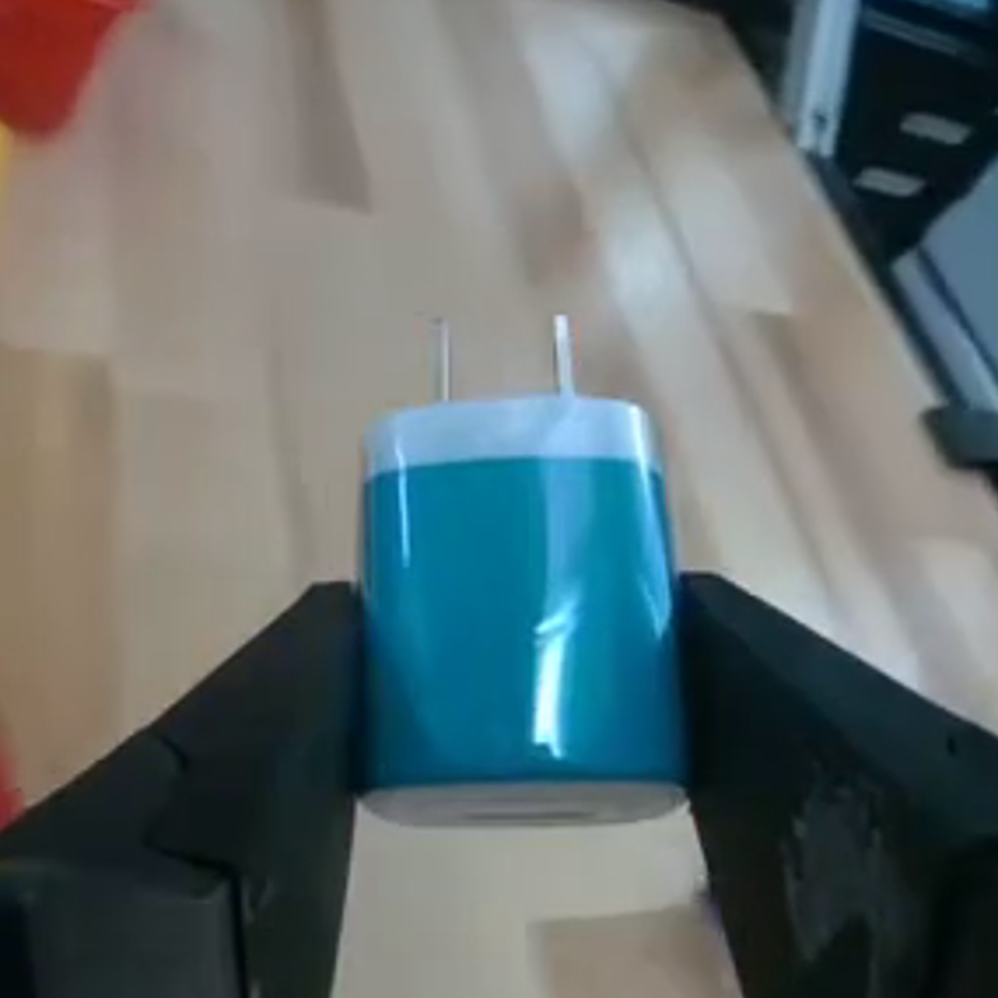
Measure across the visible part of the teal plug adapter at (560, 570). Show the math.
Physical size ≈ 2.8 cm
Endpoints: (362, 570), (674, 570)
Size in the image = 674 - 362 = 312 px
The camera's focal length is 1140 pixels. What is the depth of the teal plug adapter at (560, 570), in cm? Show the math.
Distance = focal length * physical size / size in the image = 1140 * 2.8 / 312 = 10.2 cm
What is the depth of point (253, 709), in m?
0.077
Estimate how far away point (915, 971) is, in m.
0.063
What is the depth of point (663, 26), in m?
0.566
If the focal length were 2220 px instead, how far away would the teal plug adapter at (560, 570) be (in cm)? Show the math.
Distance = focal length * physical size / size in the image = 2220 * 2.8 / 312 = 19.9 cm
